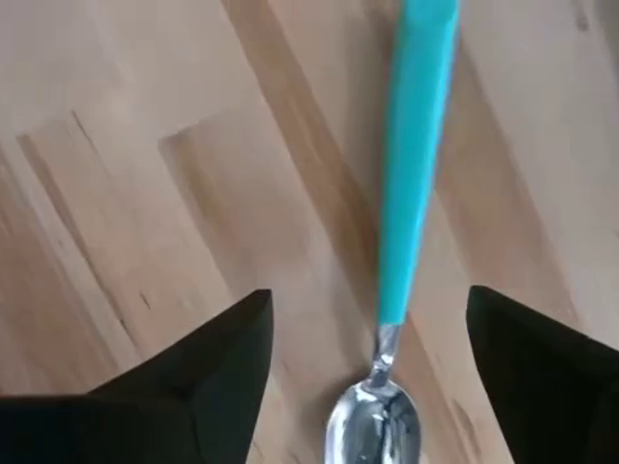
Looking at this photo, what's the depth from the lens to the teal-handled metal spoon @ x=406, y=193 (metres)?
Around 0.143 metres
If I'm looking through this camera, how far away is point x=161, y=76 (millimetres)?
Around 152 millimetres
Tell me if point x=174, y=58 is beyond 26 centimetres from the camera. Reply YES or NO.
NO
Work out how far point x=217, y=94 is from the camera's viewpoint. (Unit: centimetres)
Around 15.2 centimetres
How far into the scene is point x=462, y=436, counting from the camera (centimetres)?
Around 17.4 centimetres
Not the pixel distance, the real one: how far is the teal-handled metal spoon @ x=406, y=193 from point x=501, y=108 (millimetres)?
Around 48 millimetres
